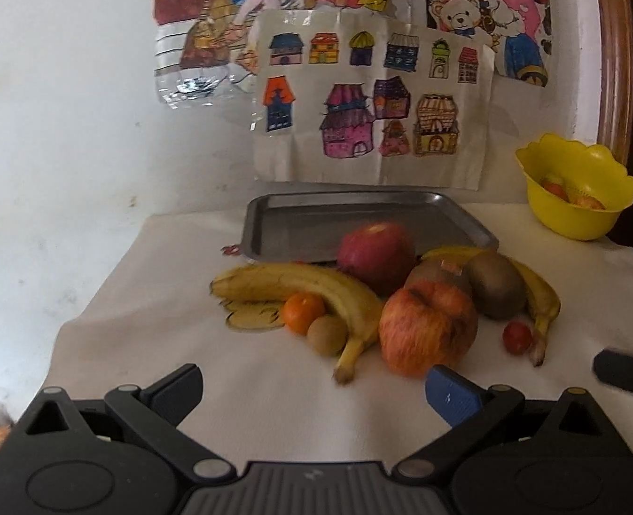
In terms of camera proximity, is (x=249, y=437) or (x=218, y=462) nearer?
(x=218, y=462)

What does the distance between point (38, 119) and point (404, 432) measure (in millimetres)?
655

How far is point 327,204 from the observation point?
20.48 inches

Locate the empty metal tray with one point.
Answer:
(358,220)

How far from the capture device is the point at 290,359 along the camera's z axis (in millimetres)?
241

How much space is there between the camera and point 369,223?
18.52 inches

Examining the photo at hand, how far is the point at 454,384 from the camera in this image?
108 mm

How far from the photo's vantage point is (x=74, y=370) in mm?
215

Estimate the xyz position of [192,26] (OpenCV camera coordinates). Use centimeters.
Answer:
(-17.5, -33.5, 39.5)

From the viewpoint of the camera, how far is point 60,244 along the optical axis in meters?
0.51

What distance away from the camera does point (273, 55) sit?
43.0 cm

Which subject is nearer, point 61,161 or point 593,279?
point 593,279

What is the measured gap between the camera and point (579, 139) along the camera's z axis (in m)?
0.51

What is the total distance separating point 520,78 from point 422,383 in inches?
21.85

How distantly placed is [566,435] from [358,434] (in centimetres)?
14.3

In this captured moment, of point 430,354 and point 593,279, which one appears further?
point 593,279

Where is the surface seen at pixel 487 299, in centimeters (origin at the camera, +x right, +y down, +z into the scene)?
(14.3, 3.3, 26.4)

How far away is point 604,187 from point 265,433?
64.9cm

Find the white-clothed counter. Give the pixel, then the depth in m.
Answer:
(170,333), 0.264 m
